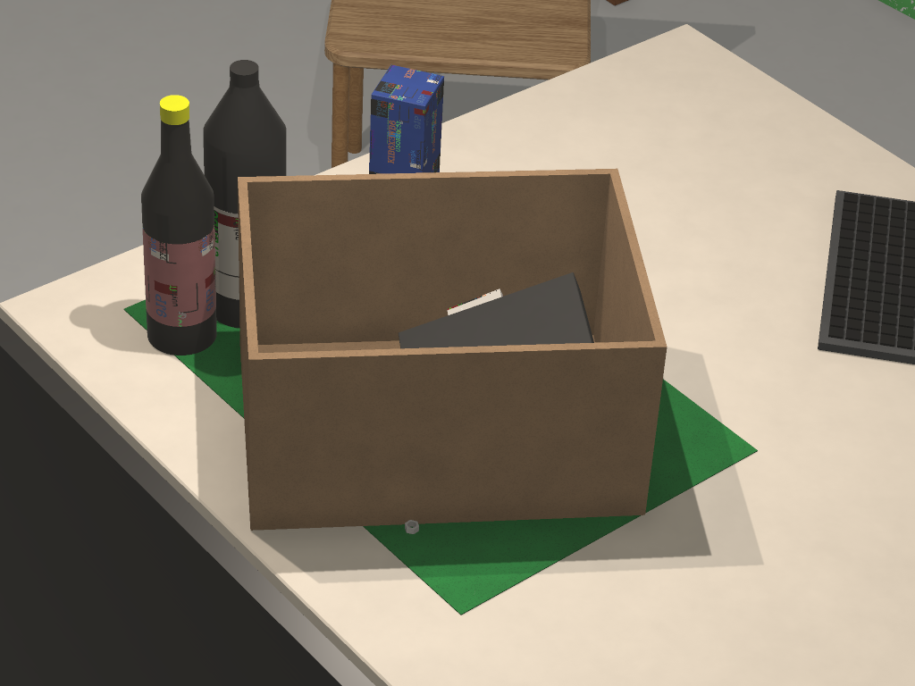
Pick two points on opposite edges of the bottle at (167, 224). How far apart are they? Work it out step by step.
Real size ≈ 7.5 cm
Endpoints: (142, 225), (214, 224)
Size in the image = sqrt((214 - 142)^2 + (225 - 224)^2) = 72 px
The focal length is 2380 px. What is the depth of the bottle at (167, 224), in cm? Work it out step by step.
Depth = focal length * real size / size in the image = 2380 * 7.5 / 72 = 247.9 cm
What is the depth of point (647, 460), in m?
2.377
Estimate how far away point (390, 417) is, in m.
2.306
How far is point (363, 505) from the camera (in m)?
2.374
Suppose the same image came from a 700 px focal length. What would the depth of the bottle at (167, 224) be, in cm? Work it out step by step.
Depth = focal length * real size / size in the image = 700 * 7.5 / 72 = 72.9 cm
